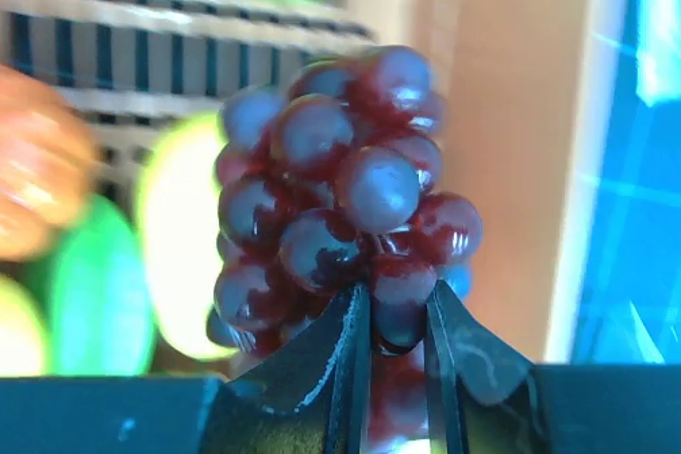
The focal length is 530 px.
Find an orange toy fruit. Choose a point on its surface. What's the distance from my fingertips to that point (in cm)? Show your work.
Where the fingertips would meet: at (397, 285), depth: about 14.9 cm
Orange toy fruit: at (34, 146), depth: about 19.5 cm
Ahead = object depth - fingertip depth = 19.5 - 14.9 = 4.6 cm
Right of the fingertips: about -13.6 cm
Down from the fingertips: about -4.6 cm
Distance = sqrt(ahead^2 + right^2 + down^2) = sqrt(4.6^2 + (-13.6)^2 + (-4.6)^2) = 15.1 cm
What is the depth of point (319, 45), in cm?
29.7
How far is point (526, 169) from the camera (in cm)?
23.4
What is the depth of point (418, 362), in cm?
13.2
